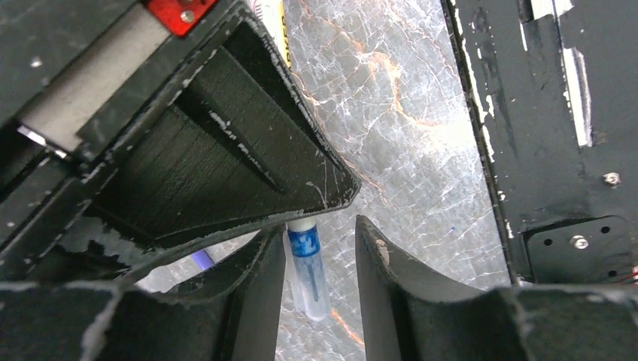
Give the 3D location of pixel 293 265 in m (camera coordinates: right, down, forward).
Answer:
(-0.012, 0.034, 0.131)

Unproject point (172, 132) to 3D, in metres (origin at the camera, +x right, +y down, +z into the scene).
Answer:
(-0.039, -0.013, 0.083)

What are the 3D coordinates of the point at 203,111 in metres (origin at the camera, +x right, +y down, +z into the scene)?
(-0.030, -0.018, 0.082)

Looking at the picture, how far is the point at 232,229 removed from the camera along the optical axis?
9.6cm

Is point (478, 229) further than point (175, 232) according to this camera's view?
Yes

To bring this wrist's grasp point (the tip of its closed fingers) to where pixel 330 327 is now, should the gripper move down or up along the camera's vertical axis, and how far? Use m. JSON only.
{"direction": "down", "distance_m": 0.130}

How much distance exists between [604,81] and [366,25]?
17.0 cm

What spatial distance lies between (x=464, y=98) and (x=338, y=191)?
0.168 m

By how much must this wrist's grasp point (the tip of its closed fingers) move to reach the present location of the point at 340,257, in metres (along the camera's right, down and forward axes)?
(0.017, 0.052, 0.154)

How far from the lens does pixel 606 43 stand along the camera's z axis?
8.51 inches

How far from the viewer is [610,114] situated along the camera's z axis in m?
0.228

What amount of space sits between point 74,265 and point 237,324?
0.121 feet

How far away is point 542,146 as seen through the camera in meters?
0.244

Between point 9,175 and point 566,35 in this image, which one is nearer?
point 9,175

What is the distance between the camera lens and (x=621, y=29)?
213mm

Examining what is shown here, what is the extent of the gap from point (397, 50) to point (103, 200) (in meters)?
0.222

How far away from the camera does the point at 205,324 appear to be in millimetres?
49

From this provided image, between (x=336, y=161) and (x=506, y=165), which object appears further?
(x=506, y=165)

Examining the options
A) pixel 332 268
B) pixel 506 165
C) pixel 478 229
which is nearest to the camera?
pixel 506 165

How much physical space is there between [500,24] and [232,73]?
218mm

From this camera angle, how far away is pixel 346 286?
1.021 ft

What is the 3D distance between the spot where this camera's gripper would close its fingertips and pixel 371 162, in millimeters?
133

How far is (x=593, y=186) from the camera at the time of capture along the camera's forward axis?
0.244 meters

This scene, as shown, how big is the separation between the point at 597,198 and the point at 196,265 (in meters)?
0.359

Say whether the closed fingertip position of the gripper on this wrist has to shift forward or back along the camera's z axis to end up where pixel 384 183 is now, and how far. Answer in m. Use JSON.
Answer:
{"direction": "forward", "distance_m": 0.125}

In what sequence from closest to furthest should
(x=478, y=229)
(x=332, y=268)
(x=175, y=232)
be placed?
1. (x=175, y=232)
2. (x=478, y=229)
3. (x=332, y=268)

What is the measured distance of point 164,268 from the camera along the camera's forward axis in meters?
0.340
